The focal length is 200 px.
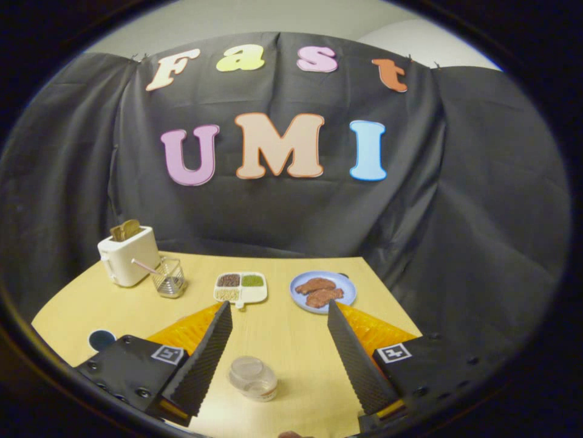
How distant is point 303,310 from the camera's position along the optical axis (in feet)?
1.546

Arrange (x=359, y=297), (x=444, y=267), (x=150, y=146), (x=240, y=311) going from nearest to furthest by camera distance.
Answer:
(x=240, y=311) → (x=359, y=297) → (x=444, y=267) → (x=150, y=146)

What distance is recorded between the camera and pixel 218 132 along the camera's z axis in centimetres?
72.0

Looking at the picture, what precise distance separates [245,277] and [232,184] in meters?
0.440

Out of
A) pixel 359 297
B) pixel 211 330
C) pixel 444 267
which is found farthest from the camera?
pixel 444 267

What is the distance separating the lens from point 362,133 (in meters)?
0.690

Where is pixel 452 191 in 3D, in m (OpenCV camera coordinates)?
(0.692, -0.142, 0.643)

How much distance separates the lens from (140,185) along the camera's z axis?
828 millimetres

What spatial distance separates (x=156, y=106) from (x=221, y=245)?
0.910 m

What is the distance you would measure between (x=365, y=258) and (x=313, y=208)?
0.358 metres

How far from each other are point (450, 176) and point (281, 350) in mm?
947

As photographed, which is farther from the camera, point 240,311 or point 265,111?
point 265,111

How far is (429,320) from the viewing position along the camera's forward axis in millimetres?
661

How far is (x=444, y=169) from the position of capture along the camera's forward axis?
671mm

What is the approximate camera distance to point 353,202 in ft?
2.576

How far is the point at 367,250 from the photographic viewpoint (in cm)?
84.2

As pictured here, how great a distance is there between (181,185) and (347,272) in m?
0.827

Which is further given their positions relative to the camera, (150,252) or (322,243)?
(322,243)

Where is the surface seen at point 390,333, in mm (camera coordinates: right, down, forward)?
(58, 74, 85)

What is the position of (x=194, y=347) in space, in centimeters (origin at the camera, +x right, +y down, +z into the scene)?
(-4.8, 7.3, 7.1)

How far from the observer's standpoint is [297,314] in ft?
1.502

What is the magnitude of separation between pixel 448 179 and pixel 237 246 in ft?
3.392

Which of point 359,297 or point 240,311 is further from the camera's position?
point 359,297
